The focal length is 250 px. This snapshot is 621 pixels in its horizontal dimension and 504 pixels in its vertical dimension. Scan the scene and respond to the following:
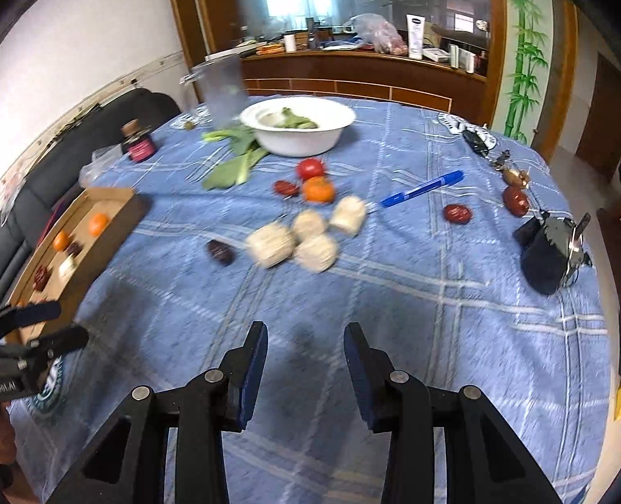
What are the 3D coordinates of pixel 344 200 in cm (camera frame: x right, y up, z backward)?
(3.1, 4.6, -22.0)

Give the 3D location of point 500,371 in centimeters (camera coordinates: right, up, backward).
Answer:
(14.1, -8.6, -12.8)

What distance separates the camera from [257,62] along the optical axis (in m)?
0.818

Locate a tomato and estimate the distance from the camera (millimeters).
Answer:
[309, 168], 264 millimeters

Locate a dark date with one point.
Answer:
(220, 250)

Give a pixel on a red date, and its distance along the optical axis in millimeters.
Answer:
(285, 188), 262 millimeters

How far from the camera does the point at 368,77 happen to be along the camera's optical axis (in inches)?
26.48

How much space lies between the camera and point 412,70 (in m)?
0.585

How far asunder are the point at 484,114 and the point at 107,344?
39.61 inches

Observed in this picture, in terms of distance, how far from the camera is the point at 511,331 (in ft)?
0.471

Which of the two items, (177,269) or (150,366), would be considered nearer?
(150,366)

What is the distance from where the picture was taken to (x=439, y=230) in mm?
222

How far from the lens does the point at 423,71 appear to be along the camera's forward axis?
0.571 metres

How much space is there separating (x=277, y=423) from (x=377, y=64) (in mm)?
905

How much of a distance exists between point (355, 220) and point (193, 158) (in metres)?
0.302

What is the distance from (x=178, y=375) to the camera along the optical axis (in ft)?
0.505

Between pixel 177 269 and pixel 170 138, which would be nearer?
pixel 177 269

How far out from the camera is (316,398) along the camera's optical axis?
14.2 cm

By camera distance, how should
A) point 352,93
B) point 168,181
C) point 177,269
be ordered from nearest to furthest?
point 177,269
point 168,181
point 352,93

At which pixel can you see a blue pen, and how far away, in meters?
(423, 188), 0.257 meters

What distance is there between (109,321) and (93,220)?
0.534 ft
